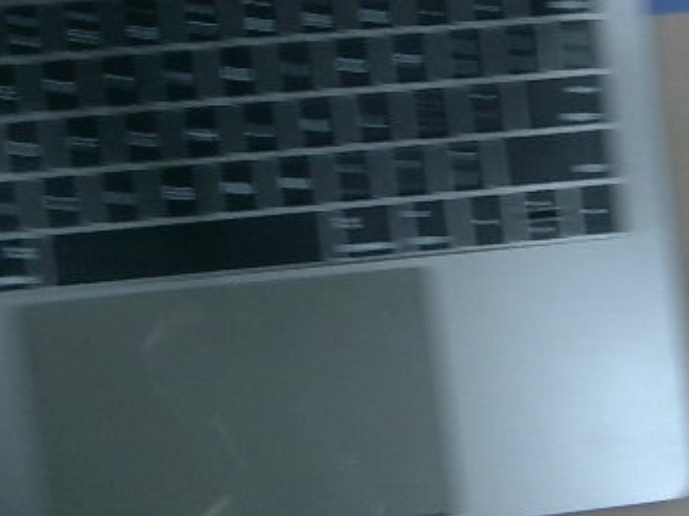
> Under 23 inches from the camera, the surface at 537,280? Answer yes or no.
yes
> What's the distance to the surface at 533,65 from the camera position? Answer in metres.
0.298 metres
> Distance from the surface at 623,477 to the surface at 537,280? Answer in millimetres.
76 millimetres
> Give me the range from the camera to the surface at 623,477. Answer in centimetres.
31.5 centimetres
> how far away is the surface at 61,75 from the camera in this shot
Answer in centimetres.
29.0 centimetres
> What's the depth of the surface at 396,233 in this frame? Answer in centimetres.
29.9 centimetres
